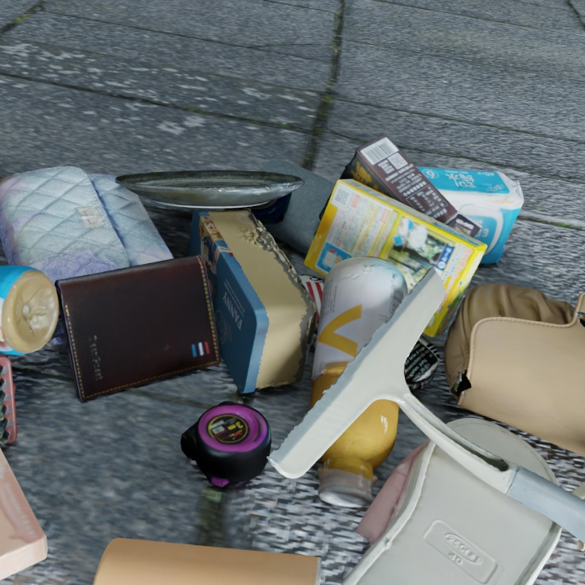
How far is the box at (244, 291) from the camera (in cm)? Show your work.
Edge pixels: (230, 211), (285, 385)
Actual size: about 15.5 cm
Size in pixels = sqrt((285 - 230)^2 + (385 - 211)^2) = 182 px
Focal length: about 750 px
Depth = focal length * actual size / size in pixels = 750 * 15.5 / 182 = 63.9 cm
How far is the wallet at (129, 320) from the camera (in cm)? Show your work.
Edge pixels: (67, 344), (214, 316)
Actual size: about 12.0 cm
Size in pixels = sqrt((214 - 67)^2 + (344 - 316)^2) = 150 px
Depth = focal length * actual size / size in pixels = 750 * 12.0 / 150 = 60.0 cm
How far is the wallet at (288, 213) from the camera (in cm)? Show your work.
Edge pixels: (301, 167), (273, 237)
Actual size: about 8.2 cm
Size in pixels = sqrt((301 - 273)^2 + (237 - 167)^2) = 75 px
Depth = focal length * actual size / size in pixels = 750 * 8.2 / 75 = 82.0 cm
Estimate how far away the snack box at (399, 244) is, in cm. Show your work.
Edge pixels: (319, 220), (465, 291)
Actual size: about 14.1 cm
Size in pixels = sqrt((465 - 319)^2 + (291 - 220)^2) = 162 px
Depth = focal length * actual size / size in pixels = 750 * 14.1 / 162 = 65.3 cm
